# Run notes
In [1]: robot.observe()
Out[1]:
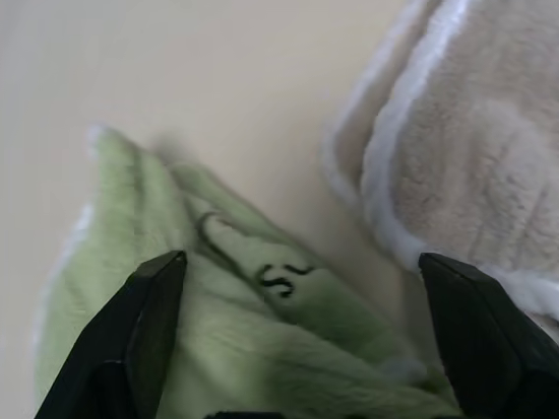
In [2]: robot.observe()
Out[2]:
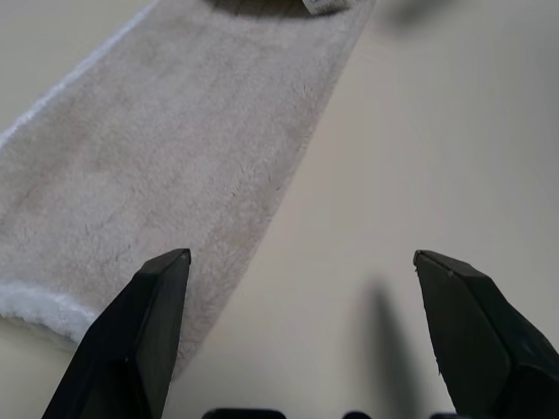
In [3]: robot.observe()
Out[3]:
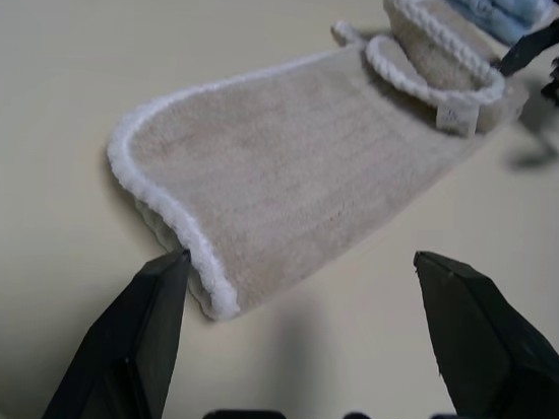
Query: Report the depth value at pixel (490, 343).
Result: 8.5 cm
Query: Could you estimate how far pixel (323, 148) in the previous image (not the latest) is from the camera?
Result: 20.8 cm
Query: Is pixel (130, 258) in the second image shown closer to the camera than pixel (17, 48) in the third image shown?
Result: yes
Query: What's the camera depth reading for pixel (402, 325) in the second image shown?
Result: 15.8 cm
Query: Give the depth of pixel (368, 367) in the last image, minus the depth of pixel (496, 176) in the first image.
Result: 3.7 cm
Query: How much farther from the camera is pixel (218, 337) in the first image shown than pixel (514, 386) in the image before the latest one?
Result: 5.8 cm
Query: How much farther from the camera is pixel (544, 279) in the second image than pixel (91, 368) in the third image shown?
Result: 10.7 cm
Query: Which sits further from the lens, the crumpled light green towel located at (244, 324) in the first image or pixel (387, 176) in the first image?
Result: pixel (387, 176) in the first image
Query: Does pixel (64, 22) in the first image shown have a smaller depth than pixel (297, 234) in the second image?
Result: no
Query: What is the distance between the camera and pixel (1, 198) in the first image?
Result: 27.9 cm
